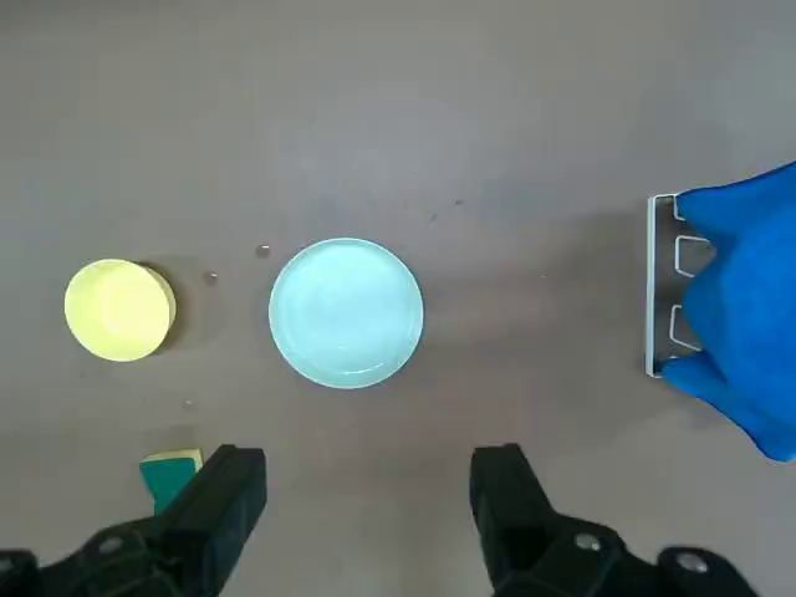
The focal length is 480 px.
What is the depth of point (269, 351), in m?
0.60
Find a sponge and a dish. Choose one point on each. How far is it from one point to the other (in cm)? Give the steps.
Sponge: at (169, 478), depth ≈ 60.1 cm
Dish: at (118, 310), depth ≈ 58.2 cm
Gap in the image plane ≈ 21.8 cm
Depth gap = 60.1 − 58.2 = 1.9 cm
Total distance = √(gap in the image plane² + depth gap²) = √(21.8² + 1.9²) = 21.9 cm
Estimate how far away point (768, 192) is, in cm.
43.5
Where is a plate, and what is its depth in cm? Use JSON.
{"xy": [346, 312], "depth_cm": 59.1}
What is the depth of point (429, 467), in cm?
63.2
